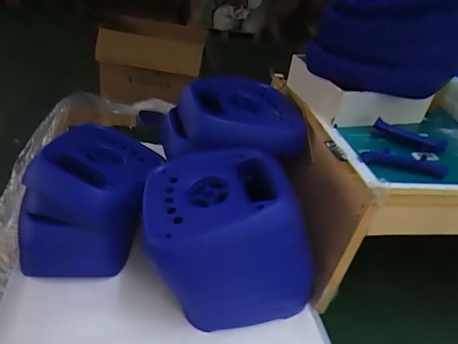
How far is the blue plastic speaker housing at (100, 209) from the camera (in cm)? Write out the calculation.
Opposite edges: (91, 123), (91, 277)
Real size ≈ 21.7 cm
Size in the image = 277 - 123 = 154 px
Focal length ≈ 360 px
Distance = focal length × real size / size in the image = 360 × 21.7 / 154 = 50.7 cm
